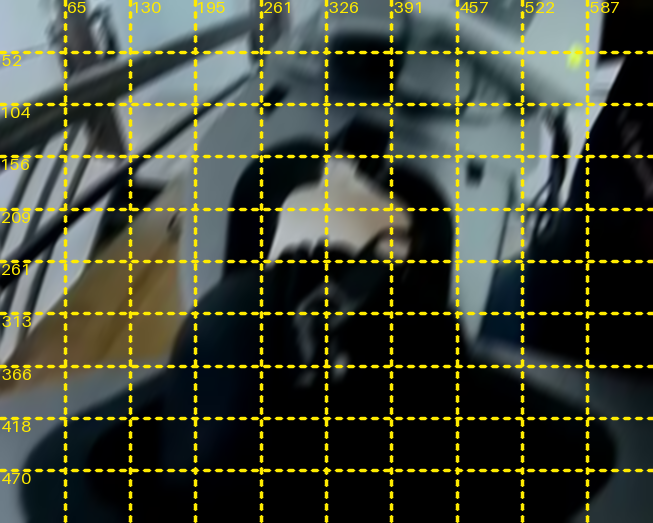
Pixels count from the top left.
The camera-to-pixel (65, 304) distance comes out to 52.1 centimetres.
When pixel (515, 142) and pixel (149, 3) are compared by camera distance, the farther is pixel (149, 3).
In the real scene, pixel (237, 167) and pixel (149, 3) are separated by 454.4 centimetres, point to point.
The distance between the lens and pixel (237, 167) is 11.1 centimetres.
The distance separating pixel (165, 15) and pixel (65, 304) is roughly 408.1 centimetres.
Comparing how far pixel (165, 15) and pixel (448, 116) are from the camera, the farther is pixel (165, 15).
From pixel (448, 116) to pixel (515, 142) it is 2.7 centimetres.
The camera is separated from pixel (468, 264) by 11.3 centimetres.
